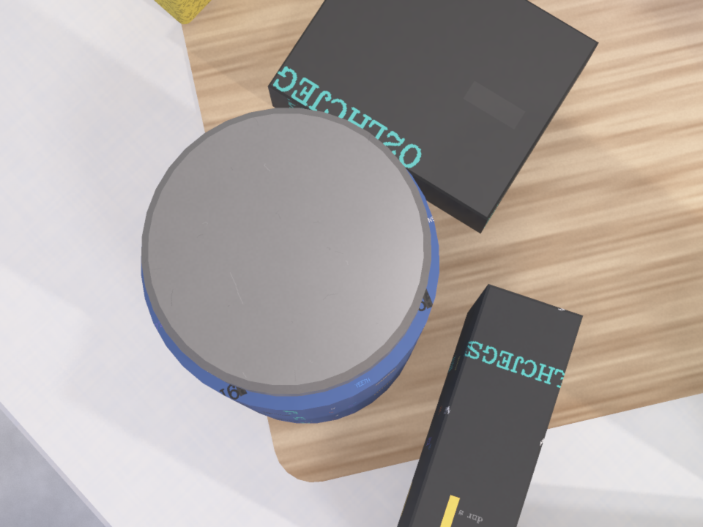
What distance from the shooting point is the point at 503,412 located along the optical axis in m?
0.374

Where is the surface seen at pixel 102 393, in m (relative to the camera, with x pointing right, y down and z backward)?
(-0.086, 0.045, -0.452)

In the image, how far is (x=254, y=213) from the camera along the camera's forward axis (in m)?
0.317

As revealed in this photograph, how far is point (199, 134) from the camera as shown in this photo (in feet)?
1.527

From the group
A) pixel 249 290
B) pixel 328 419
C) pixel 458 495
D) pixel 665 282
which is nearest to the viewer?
pixel 249 290

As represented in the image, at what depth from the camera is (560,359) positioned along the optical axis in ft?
1.233

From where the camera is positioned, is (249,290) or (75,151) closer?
(249,290)

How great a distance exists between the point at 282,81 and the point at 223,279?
5.55 inches

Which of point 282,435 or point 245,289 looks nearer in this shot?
point 245,289

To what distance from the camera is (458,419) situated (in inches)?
14.70

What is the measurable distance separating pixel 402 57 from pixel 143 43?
3.85 inches

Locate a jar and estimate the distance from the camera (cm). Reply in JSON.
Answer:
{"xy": [290, 263], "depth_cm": 31.5}

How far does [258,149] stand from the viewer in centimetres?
32.0

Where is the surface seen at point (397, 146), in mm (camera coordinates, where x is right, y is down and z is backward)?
(15, -39, -436)

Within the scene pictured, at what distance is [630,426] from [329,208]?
180mm

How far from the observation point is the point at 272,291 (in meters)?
0.314

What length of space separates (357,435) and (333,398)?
0.398 ft

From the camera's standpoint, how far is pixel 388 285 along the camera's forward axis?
314 millimetres
